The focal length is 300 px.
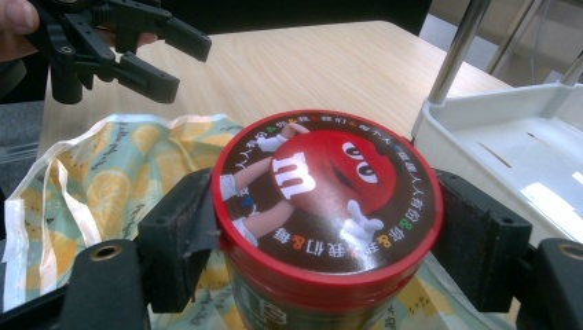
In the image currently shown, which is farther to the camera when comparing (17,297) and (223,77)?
(223,77)

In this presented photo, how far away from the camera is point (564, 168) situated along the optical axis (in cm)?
25.2

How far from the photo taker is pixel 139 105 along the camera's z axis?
1.091 ft

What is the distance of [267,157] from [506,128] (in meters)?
0.294

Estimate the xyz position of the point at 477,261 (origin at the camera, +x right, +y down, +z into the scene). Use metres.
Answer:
(0.045, 0.023, 0.072)

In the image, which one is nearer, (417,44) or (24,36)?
(24,36)

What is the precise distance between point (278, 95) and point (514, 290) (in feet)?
1.078

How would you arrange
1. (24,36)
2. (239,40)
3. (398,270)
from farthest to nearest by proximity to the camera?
(239,40) > (24,36) > (398,270)

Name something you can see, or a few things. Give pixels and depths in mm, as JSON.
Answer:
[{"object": "bag", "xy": [103, 165], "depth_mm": 181}]

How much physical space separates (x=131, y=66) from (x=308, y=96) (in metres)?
0.211

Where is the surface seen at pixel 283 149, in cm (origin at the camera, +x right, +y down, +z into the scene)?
(-0.2, -0.5, 8.8)

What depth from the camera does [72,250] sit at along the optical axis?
0.511 ft

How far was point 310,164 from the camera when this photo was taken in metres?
0.084

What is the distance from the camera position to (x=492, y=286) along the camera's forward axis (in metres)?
0.070

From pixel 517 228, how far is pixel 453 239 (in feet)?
0.058

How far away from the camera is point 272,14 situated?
823mm

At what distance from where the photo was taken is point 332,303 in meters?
0.066

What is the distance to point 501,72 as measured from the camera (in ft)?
4.406
